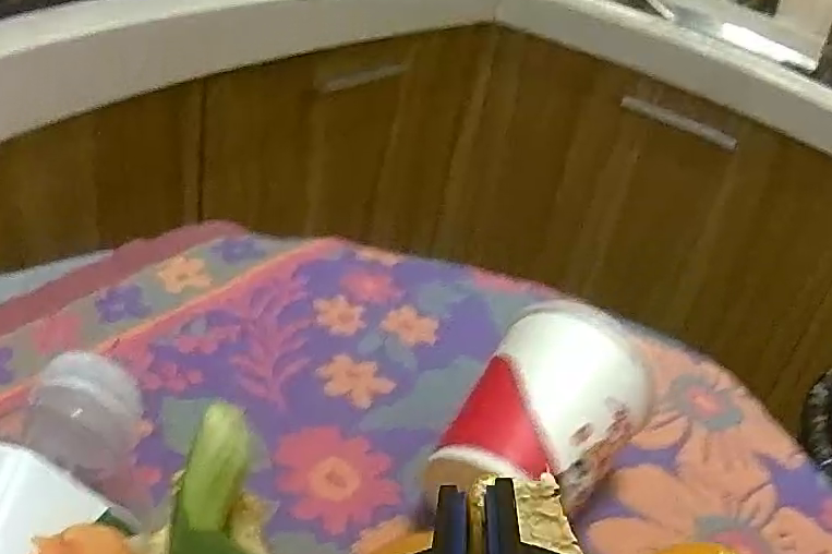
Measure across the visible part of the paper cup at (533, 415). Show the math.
Actual size ~ 5.4 cm
Edges: (478, 381), (610, 463)
Size in the image = sqrt((610 - 478)**2 + (463 - 381)**2) = 155 px
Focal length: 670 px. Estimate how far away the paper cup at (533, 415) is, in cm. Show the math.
Distance = focal length * actual size / size in the image = 670 * 5.4 / 155 = 23.3 cm
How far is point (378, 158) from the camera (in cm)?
72.3
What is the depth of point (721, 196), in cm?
75.3
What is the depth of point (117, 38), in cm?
33.3
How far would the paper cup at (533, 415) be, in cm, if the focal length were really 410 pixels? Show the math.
Distance = focal length * actual size / size in the image = 410 * 5.4 / 155 = 14.3 cm
